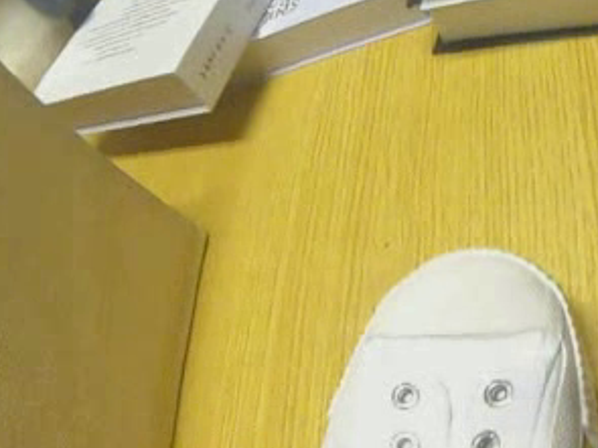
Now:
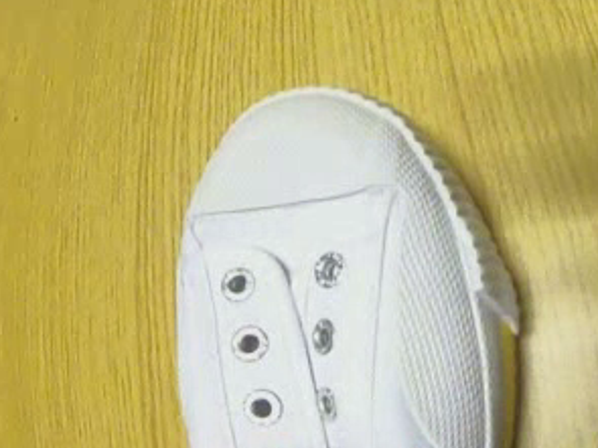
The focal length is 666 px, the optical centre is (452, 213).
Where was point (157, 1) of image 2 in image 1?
[595, 142]
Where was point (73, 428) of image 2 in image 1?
out of view
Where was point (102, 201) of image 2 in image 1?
hidden
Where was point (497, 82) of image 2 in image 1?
out of view
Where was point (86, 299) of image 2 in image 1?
out of view
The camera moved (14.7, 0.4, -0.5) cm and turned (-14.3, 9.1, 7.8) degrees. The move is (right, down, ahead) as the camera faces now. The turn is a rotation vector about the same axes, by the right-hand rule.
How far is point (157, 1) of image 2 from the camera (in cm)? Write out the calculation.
Same point in image 1: (595, 142)
Lens distortion: too large to triangulate
Depth ≈ 27.8 cm
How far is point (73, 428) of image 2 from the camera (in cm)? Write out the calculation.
Same point in image 1: out of view, so can't triangulate
Depth ≈ 22.5 cm
